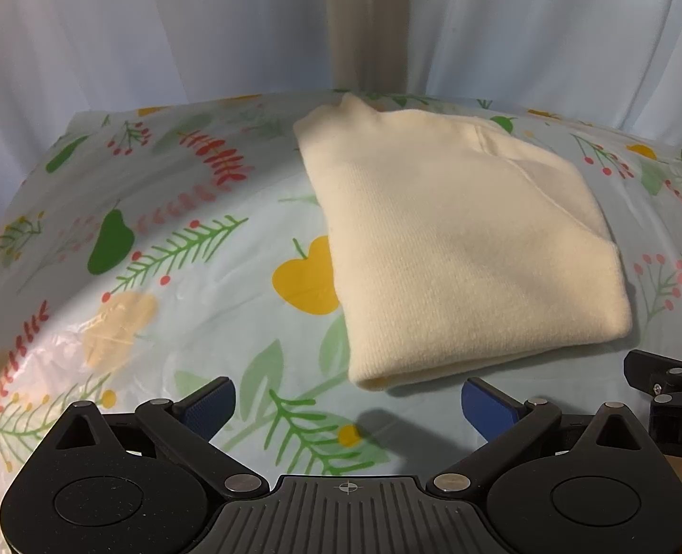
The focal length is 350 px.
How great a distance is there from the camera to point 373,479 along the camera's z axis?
0.201 feet

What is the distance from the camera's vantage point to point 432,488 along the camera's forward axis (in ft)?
0.192

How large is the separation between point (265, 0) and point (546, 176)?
0.367 metres

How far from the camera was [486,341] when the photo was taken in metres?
0.171

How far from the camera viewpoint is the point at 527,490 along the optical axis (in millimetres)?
52

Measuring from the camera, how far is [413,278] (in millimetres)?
185

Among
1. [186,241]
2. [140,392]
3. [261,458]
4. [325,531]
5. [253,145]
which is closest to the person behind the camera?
[325,531]

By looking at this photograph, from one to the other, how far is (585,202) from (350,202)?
17.8 centimetres

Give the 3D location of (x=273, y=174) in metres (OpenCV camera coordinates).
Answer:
(-0.063, -0.096, 0.318)

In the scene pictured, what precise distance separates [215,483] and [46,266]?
37.2 centimetres

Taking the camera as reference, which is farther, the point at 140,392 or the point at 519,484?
the point at 140,392

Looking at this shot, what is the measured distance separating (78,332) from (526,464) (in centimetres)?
31.6

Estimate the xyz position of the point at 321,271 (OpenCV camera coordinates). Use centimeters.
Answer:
(-1.4, -0.4, 25.1)

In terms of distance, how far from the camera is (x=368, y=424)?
0.189 meters

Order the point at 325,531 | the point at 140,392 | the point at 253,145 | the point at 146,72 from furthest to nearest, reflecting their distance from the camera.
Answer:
the point at 146,72 > the point at 253,145 > the point at 140,392 > the point at 325,531

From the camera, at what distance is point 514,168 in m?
0.242

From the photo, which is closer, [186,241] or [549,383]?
[549,383]

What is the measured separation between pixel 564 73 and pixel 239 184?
45.8 cm

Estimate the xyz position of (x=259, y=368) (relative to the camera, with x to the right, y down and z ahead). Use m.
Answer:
(-0.051, 0.056, 0.212)

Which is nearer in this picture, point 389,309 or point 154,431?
point 154,431

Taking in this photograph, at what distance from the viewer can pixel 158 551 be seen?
38 mm

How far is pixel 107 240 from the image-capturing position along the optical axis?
29.4 centimetres

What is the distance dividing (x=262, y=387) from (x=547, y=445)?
166mm
